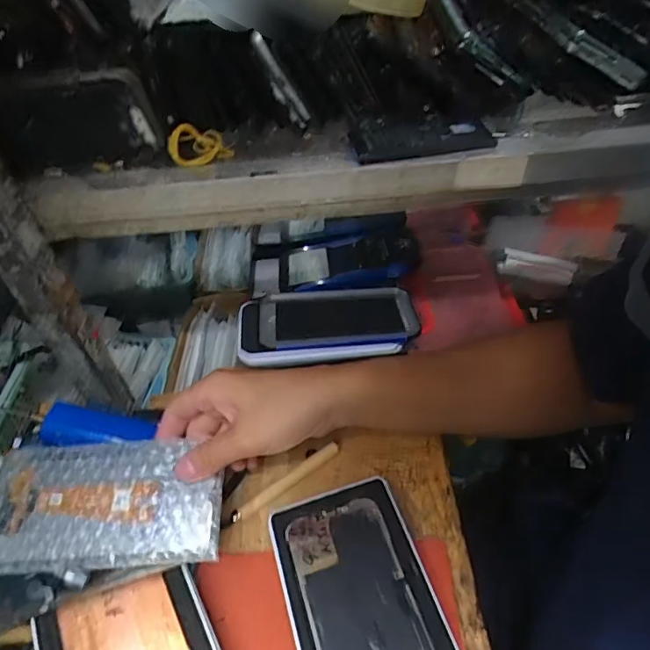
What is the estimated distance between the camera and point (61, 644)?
32.6cm

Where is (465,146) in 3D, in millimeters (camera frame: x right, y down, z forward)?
(99, -126, 353)

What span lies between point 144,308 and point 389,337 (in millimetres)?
430

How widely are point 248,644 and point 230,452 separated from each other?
13.4 centimetres

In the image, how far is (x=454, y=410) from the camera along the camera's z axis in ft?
1.315

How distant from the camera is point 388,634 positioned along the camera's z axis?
1.115ft

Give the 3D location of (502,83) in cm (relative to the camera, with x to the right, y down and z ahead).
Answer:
(13.3, -18.1, 37.6)

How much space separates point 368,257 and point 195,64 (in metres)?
0.354

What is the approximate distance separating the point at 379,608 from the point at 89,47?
0.444m

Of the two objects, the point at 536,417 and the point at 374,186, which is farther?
the point at 536,417

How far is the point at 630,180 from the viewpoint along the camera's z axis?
0.363 m

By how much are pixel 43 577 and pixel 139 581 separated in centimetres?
6.2

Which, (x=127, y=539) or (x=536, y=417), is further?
(x=536, y=417)

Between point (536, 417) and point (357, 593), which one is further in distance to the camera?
point (536, 417)

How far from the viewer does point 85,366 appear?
43.5 centimetres

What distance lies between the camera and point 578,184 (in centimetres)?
36.4

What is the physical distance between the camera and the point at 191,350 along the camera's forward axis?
666 millimetres

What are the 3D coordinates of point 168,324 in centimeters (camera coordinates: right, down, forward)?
(-24.5, -0.1, 78.4)

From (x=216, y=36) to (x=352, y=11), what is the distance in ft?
0.338

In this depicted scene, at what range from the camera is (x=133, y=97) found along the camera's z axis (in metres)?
0.330

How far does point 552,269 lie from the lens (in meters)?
0.654
